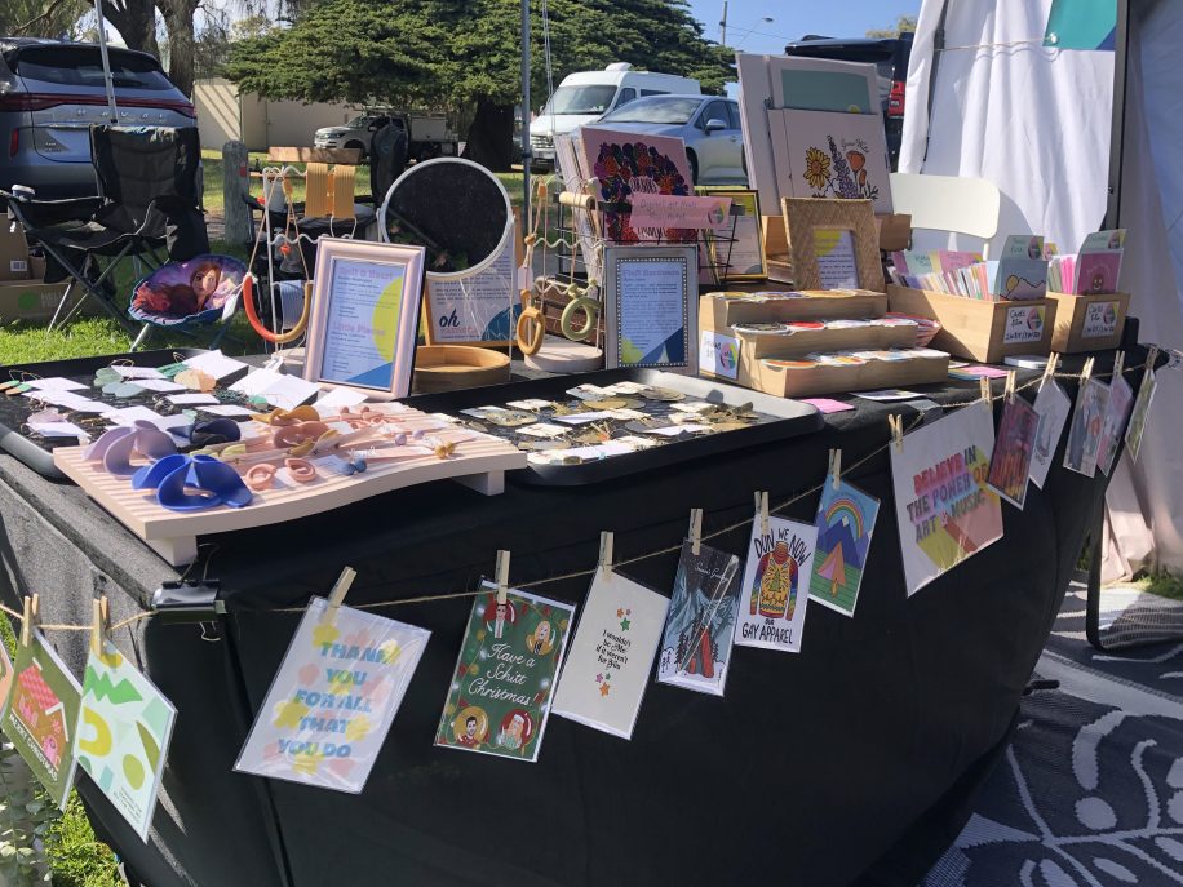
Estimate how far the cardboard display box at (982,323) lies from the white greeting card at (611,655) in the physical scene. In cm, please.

100.0 centimetres

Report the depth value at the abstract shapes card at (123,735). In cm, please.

129.7 centimetres

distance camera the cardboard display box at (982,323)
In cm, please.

221.7 centimetres

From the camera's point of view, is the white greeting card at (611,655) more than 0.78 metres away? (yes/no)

yes

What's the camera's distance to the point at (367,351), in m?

1.773 metres

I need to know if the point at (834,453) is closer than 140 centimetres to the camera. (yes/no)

no

